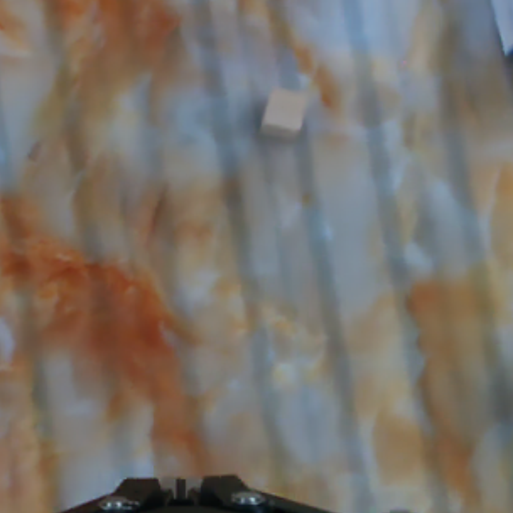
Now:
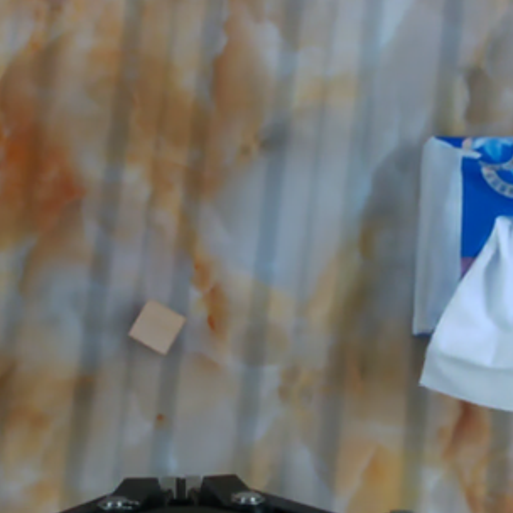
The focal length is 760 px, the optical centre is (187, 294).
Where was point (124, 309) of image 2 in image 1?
[246, 111]
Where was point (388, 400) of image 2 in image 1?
[501, 120]
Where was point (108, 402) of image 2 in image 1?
[257, 195]
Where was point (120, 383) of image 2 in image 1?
[263, 176]
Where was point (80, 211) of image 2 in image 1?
[180, 38]
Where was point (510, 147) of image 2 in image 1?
out of view
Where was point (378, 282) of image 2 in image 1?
[462, 20]
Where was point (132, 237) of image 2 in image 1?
[233, 46]
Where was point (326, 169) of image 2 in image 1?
out of view
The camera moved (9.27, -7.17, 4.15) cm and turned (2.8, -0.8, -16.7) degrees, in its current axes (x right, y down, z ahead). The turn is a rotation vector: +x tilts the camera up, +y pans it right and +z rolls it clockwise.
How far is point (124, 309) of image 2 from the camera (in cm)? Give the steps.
In image 1: (246, 111)
Lens distortion: small
Without the rotation = (246, 111) rotated by (-2.8, 0.8, 16.7) degrees = (300, 175)
Shift in x = 300 - 124 = 176 px
Pixels from centre = 300 - 187 = 113 px
Depth = (focal length · move right - pixels from centre · move ahead) / shift = (760 · 9.27 - 113 · 4.15) / 176 = (7045.2 - 468.95) / 176 = 6576.25 / 176 = 37.4 cm
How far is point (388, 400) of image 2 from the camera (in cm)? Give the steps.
In image 1: (501, 120)
Lens distortion: small
Without the rotation = (501, 120) rotated by (-2.8, 0.8, 16.7) degrees = (543, 256)
Shift in x = 543 - 388 = 155 px
Pixels from centre = 543 - 187 = 356 px
Depth = (focal length · move right - pixels from centre · move ahead) / shift = (760 · 9.27 - 356 · 4.15) / 155 = (7045.2 - 1477.4) / 155 = 5567.8 / 155 = 35.9 cm
